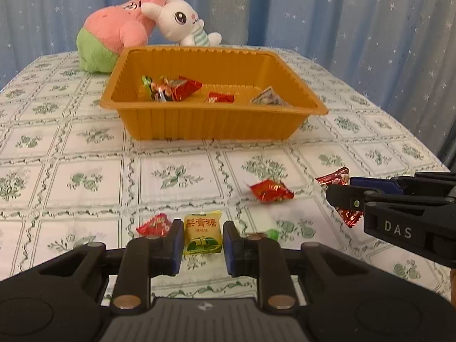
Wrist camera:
Copying the photo's arrangement of the pink plush star and the yellow candy located at (x=203, y=235) onto a shelf, which side would the pink plush star occupy, left or right? Answer: Left
To stack the yellow candy located at (x=203, y=235) on top of the pink plush star, which way across the picture must the yellow candy located at (x=203, y=235) be moved, left or right? Answer: Left
Suppose someone exchanges the positions of the loose red candy located at (x=270, y=191) and the white plush rabbit; where would the loose red candy located at (x=270, y=191) sit relative to the white plush rabbit in the photo, left or right? Answer: Left
